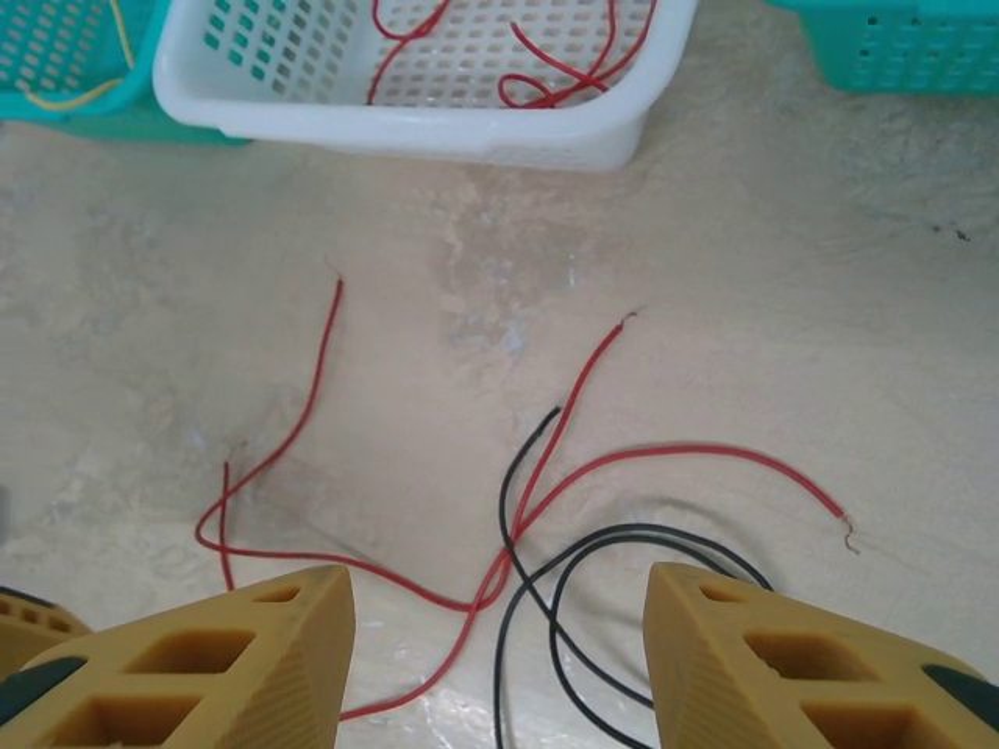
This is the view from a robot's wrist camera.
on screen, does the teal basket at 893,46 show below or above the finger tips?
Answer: Above
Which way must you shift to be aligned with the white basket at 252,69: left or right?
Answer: Left
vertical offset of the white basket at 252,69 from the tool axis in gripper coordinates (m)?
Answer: Up 0.070 m
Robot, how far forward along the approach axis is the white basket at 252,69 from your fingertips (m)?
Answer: 0.308 m
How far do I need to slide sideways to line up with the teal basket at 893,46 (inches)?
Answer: Right 5.6 in
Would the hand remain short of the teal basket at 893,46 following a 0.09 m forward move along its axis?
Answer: Yep
